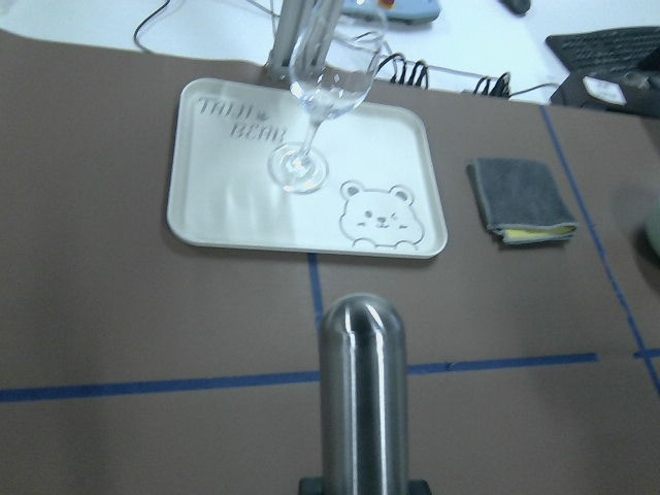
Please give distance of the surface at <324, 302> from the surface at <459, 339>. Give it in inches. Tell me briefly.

Straight line: 5.9 inches.

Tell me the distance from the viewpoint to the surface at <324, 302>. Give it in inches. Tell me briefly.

Maybe 19.0 inches.

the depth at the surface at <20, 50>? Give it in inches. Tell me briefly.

Depth: 21.1 inches.

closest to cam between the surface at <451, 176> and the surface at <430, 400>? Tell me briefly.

The surface at <430, 400>, it seems.

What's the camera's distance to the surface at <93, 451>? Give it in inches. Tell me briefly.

Roughly 14.4 inches.

